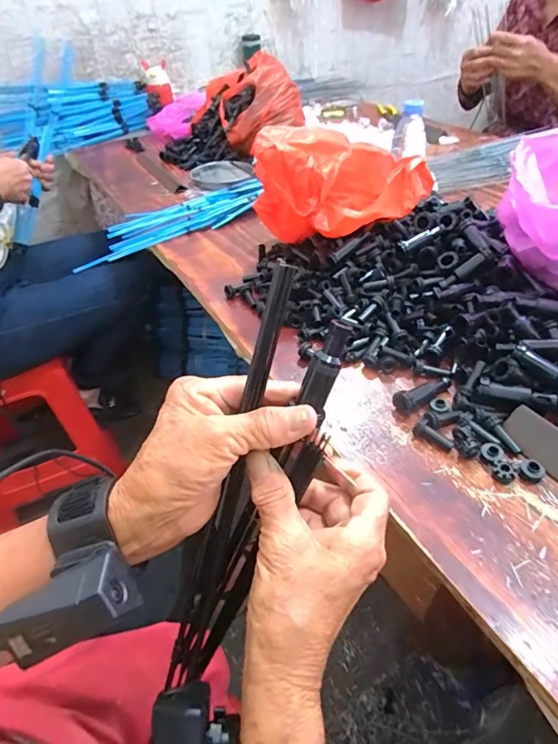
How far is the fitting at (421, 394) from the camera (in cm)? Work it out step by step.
Edge pixels: (394, 407), (451, 382)
Physical size ≈ 6.3 cm
Size in the image = √((451 − 394)² + (407 − 382)²) = 62 px
Focal length ≈ 440 px
Depth = focal length × physical size ÷ size in the image = 440 × 6.3 ÷ 62 = 44.7 cm
